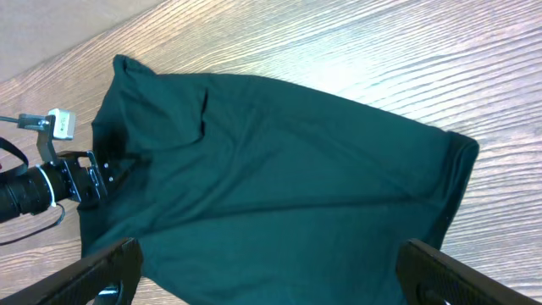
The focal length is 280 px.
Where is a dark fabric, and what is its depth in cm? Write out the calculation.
Position in the image: (289, 180)
Opposite edges: (121, 164), (440, 243)
Size in the image = √((440 - 121)² + (243 - 164)²) = 329 px
Actual size ≈ 47.6 cm
Depth = focal length × actual size / size in the image = 280 × 47.6 / 329 = 40.5 cm
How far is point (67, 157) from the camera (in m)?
0.377
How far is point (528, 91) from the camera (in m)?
0.321
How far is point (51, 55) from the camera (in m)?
0.566
